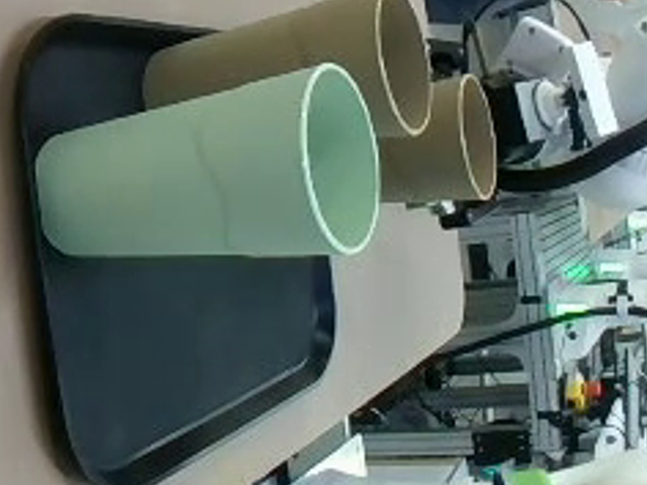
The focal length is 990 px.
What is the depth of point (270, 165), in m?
0.416
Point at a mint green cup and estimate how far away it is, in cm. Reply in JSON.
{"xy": [259, 168], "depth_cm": 42.0}
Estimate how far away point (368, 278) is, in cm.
87.6
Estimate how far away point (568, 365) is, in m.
2.405
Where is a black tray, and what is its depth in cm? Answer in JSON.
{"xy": [174, 352], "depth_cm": 59.1}
